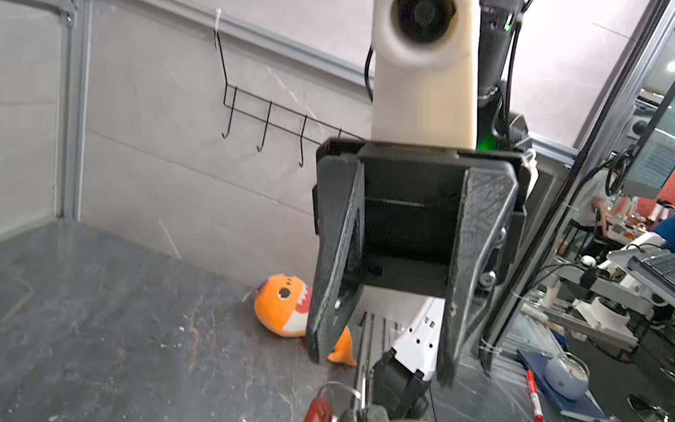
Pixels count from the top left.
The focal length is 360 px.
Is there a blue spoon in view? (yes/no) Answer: No
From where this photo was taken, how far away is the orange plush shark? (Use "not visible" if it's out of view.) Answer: 664 millimeters
